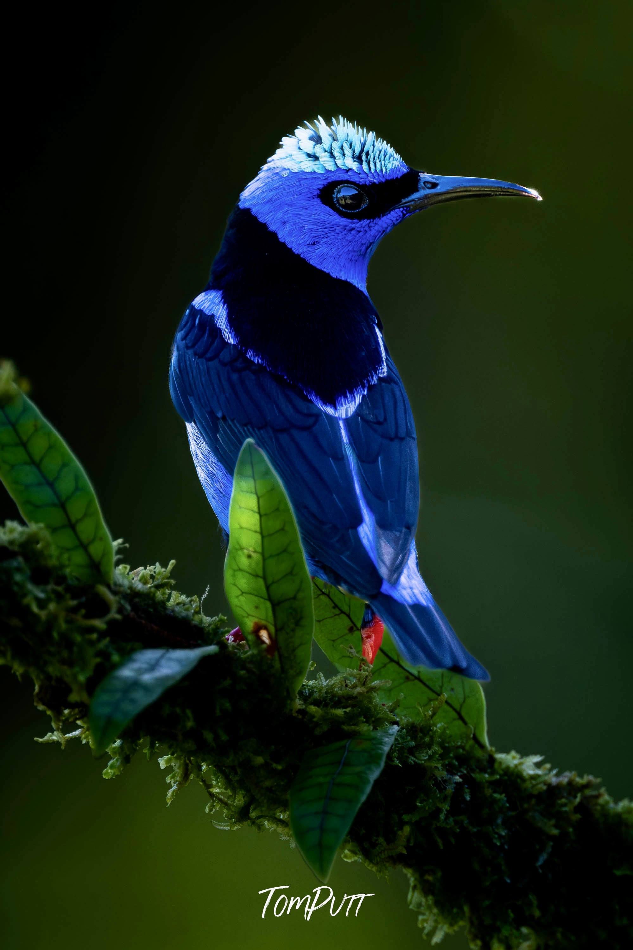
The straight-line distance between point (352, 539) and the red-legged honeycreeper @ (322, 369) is 1.4 inches.
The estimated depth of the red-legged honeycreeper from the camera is 7.9 inches.
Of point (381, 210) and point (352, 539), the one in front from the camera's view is point (352, 539).
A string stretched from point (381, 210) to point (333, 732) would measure 4.7 inches.
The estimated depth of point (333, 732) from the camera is 6.0 inches.
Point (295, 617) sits 5.7 inches from the camera.
